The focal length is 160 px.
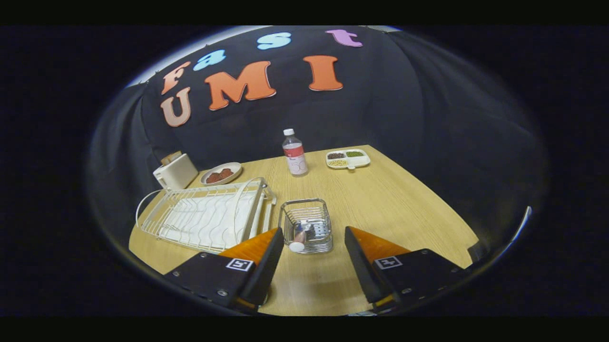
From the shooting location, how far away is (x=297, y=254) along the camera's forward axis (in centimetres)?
25.7

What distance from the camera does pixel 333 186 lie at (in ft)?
1.496

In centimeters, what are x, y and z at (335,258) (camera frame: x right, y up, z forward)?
(4.8, -16.6, 24.1)

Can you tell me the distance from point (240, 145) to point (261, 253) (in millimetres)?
764

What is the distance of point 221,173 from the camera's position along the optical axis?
2.040 feet

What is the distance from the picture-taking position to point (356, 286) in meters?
0.180

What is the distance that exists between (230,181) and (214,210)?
211 millimetres

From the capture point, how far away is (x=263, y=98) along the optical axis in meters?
0.607

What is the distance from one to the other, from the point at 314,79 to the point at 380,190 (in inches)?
23.34

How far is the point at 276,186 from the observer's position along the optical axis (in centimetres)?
49.9

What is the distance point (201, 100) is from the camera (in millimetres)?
568

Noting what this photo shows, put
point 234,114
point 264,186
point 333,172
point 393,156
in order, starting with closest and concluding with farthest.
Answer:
1. point 264,186
2. point 333,172
3. point 234,114
4. point 393,156

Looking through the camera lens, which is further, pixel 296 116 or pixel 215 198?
pixel 296 116

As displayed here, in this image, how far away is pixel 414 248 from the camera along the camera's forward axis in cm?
21.6

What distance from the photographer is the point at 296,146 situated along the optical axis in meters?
0.474

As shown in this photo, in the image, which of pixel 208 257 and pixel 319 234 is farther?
pixel 319 234

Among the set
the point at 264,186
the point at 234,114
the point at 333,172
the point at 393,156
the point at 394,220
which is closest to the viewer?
the point at 394,220

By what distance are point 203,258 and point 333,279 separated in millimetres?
217

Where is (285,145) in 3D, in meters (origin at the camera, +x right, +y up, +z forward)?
(-0.073, 0.117, 0.481)

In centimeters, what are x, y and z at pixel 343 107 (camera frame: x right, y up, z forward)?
(16.4, 37.7, 64.9)

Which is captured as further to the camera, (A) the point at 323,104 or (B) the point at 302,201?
(A) the point at 323,104

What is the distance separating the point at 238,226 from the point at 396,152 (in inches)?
34.05

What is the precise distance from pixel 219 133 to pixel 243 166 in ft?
0.824
